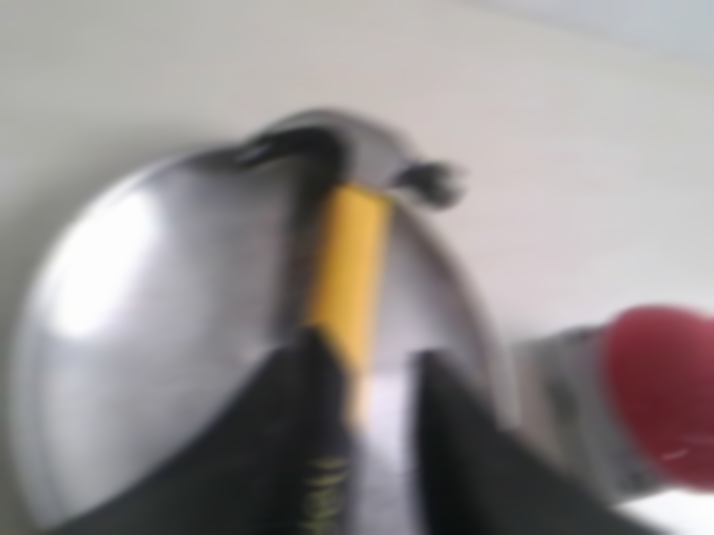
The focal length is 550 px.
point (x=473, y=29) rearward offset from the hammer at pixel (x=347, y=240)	20.1 cm.
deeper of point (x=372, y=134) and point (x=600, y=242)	Point (x=600, y=242).
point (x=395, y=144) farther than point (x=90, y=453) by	7.4 cm.
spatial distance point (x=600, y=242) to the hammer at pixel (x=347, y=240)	23.3 cm.
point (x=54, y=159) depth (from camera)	22.0 cm.
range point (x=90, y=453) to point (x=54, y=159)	11.4 cm.
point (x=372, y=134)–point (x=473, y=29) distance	22.1 cm.
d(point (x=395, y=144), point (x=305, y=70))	9.1 cm.
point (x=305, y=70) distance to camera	31.2 cm.
